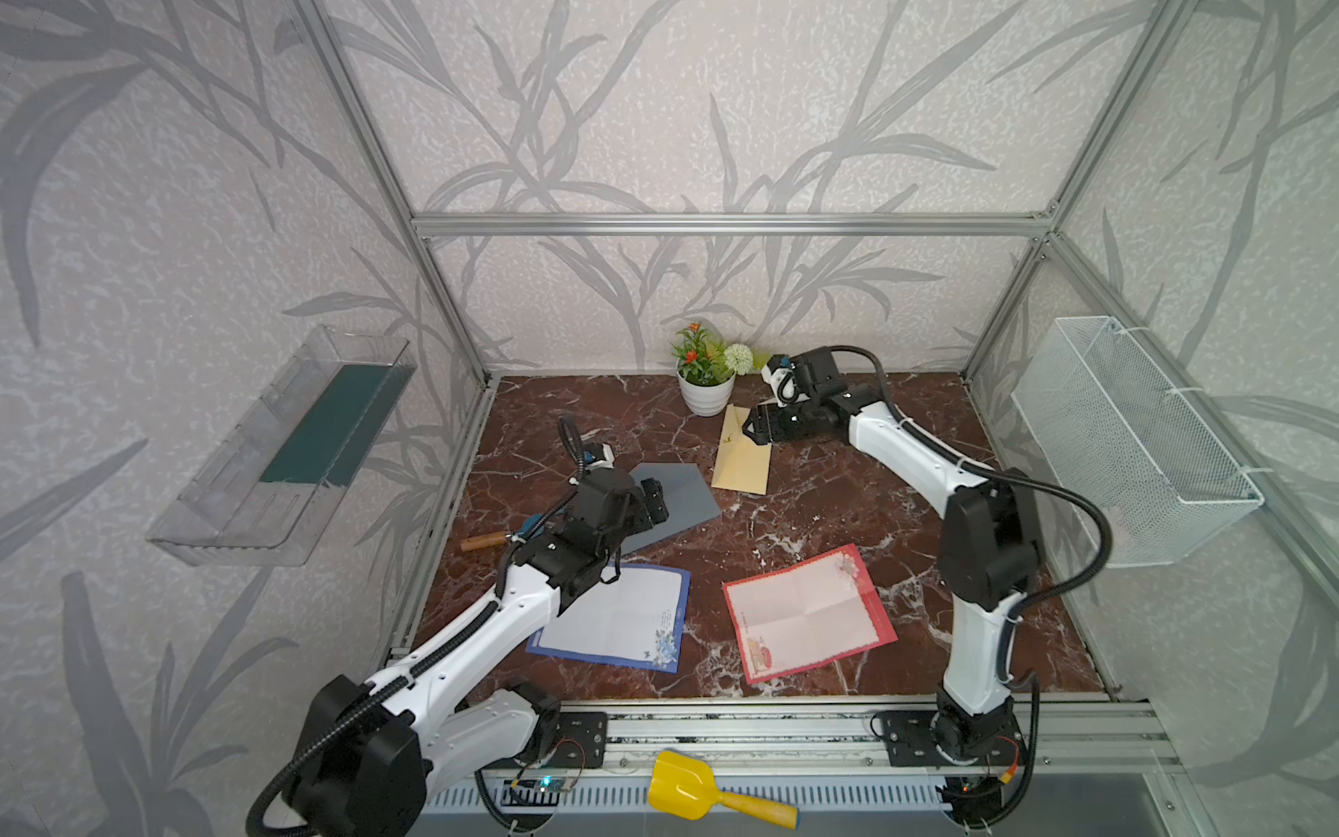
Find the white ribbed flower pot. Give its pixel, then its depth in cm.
(713, 400), 109.6 cm
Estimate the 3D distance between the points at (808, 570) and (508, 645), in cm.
54.7
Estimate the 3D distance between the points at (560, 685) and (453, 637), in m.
0.402
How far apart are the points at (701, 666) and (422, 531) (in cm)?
62.1
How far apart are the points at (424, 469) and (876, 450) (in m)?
0.877
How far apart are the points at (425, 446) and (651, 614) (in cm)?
58.2
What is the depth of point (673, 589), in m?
0.894
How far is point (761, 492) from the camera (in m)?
1.016
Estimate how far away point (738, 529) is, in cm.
97.3
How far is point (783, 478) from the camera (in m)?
1.044
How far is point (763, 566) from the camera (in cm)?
92.6
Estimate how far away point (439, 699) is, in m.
0.431
